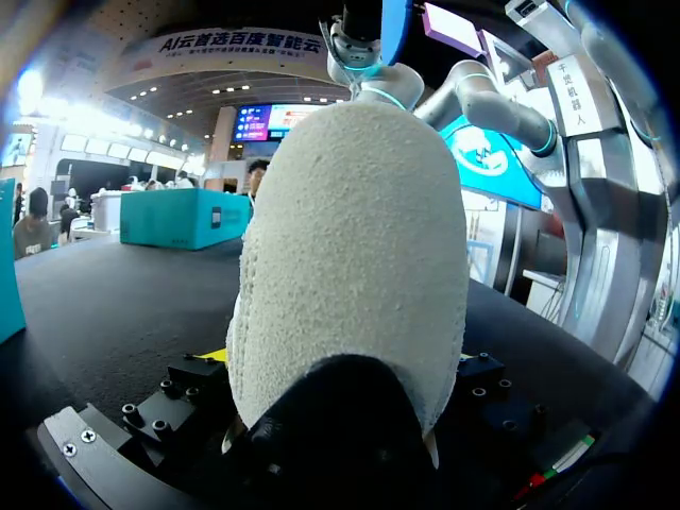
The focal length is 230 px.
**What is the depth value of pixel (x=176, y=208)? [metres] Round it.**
0.40

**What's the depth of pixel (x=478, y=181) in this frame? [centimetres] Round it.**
136

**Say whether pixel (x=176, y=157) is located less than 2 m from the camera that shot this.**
No

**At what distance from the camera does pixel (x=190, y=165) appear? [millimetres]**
5238

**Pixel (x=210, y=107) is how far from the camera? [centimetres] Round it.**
498

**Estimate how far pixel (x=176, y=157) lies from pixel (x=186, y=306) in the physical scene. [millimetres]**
7389

